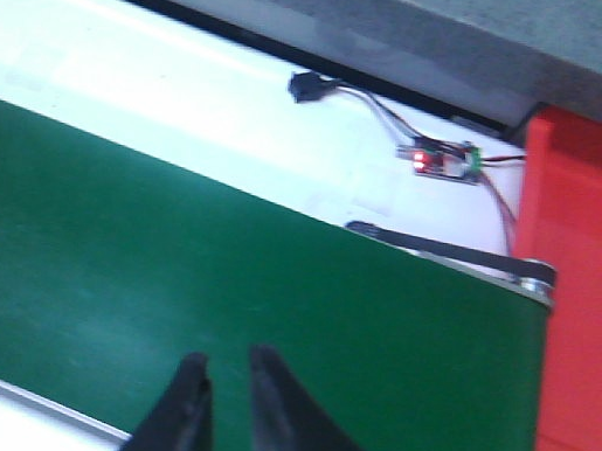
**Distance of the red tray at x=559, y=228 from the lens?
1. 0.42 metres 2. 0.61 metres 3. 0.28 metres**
1.

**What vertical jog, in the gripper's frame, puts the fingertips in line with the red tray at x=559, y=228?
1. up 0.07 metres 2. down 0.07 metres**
2.

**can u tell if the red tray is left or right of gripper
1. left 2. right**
2.

